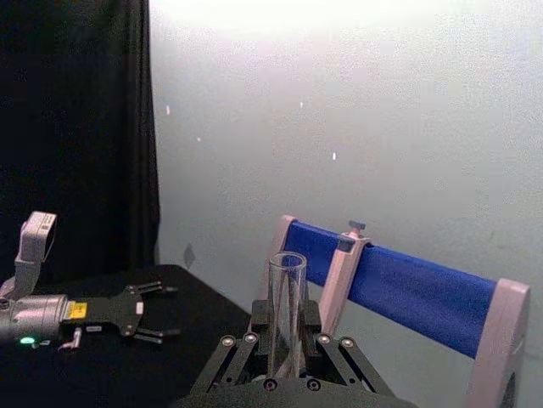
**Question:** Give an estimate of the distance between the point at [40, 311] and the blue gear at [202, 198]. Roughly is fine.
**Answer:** not in this picture

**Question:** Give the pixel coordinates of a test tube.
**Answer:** [287, 298]

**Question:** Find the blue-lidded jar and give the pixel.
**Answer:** not in this picture

